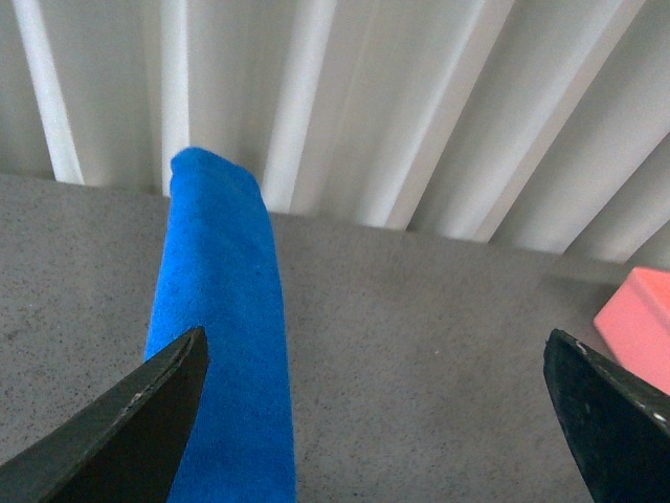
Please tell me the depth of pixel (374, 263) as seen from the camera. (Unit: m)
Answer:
about 0.609 metres
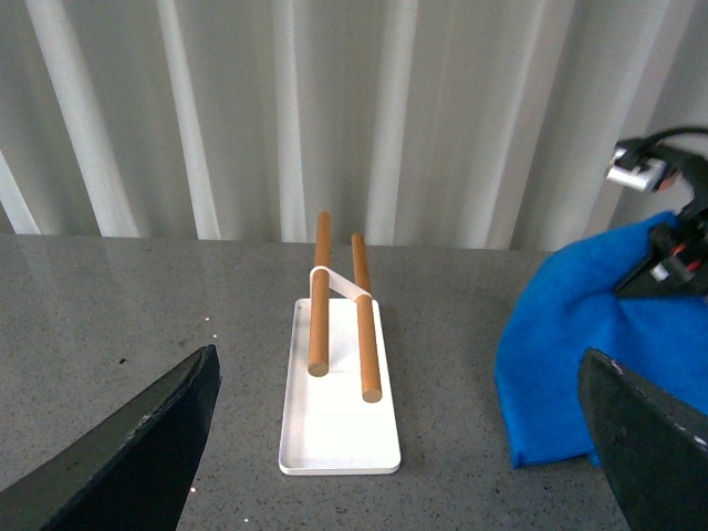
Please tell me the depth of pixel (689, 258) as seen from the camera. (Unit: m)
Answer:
about 0.317 metres
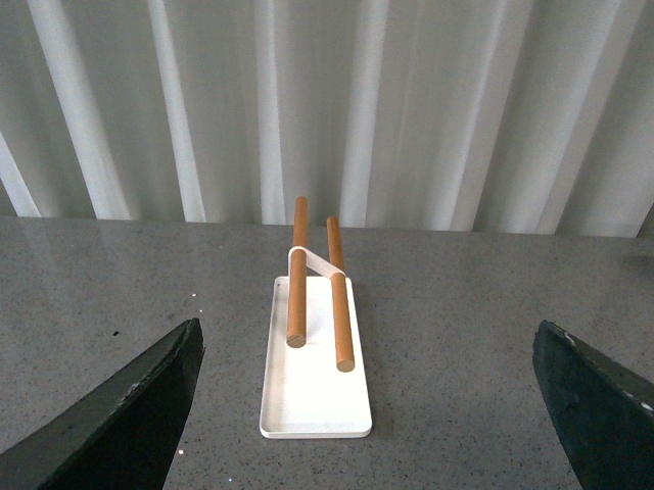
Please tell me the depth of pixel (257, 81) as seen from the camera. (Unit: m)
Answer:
about 0.616 metres
